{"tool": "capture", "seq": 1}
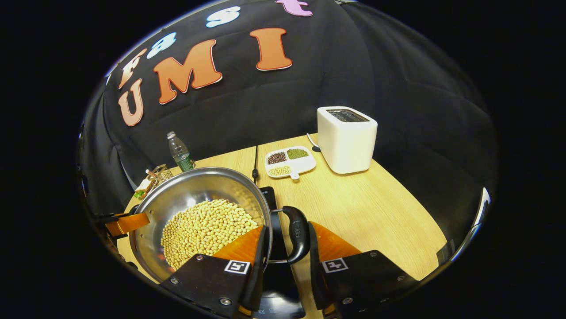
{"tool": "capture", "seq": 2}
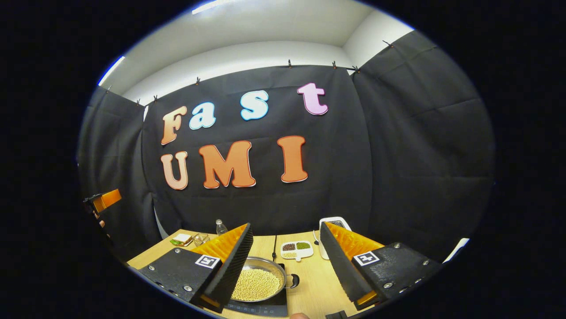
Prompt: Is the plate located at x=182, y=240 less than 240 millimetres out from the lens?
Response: no

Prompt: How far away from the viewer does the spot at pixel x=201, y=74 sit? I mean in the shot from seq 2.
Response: approx. 859 millimetres

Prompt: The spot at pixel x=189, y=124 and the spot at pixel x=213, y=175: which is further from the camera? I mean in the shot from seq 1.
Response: the spot at pixel x=189, y=124

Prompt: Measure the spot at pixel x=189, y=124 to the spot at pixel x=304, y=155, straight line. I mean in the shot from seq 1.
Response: approx. 558 millimetres

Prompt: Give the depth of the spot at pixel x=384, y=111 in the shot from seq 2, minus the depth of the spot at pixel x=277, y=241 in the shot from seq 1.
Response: 466 millimetres

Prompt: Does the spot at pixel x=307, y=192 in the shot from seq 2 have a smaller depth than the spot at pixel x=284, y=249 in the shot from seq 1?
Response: no

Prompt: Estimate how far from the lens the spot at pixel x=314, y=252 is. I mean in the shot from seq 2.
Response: approx. 531 millimetres

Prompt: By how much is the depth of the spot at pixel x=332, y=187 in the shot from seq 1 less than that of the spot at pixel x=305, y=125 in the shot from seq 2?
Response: 502 millimetres

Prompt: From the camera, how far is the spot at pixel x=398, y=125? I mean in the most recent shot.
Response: approx. 592 millimetres

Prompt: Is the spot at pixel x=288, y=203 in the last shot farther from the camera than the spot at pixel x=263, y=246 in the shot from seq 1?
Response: yes

